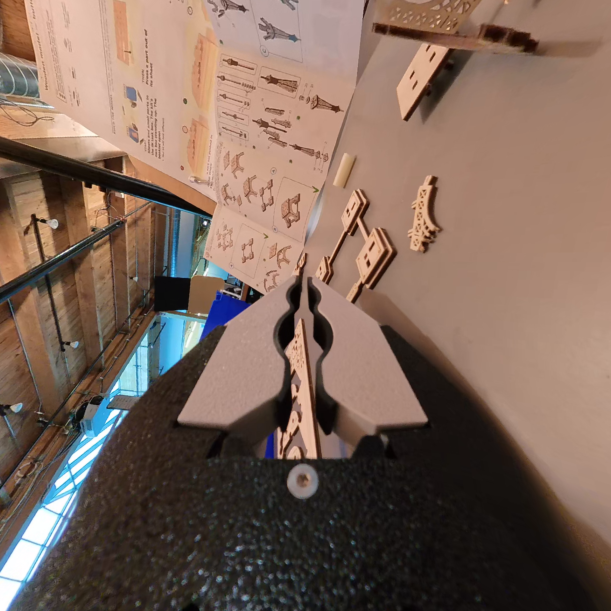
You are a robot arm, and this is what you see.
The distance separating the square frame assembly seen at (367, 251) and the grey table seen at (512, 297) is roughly 8.2cm.
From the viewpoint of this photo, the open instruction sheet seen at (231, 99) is 30.0cm away.
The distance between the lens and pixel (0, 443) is 356.4cm.
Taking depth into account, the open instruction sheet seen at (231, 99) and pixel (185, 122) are 10.4cm apart.
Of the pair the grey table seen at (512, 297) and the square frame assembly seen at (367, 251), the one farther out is the square frame assembly.
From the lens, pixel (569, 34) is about 6.8cm away.
